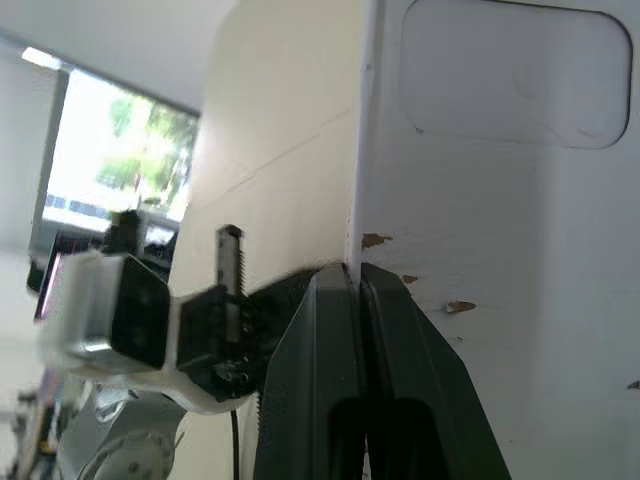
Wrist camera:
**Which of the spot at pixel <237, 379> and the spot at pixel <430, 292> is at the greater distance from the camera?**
the spot at pixel <237, 379>

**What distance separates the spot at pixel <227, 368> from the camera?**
7.1 in

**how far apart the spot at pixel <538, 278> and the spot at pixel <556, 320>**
0.5 in

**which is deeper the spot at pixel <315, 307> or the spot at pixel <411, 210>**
the spot at pixel <411, 210>

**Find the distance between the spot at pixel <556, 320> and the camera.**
4.3 in

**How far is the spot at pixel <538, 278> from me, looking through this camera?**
4.4 in

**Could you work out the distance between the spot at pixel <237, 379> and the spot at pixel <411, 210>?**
5.0 in

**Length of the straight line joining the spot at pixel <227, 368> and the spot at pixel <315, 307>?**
4.9 in

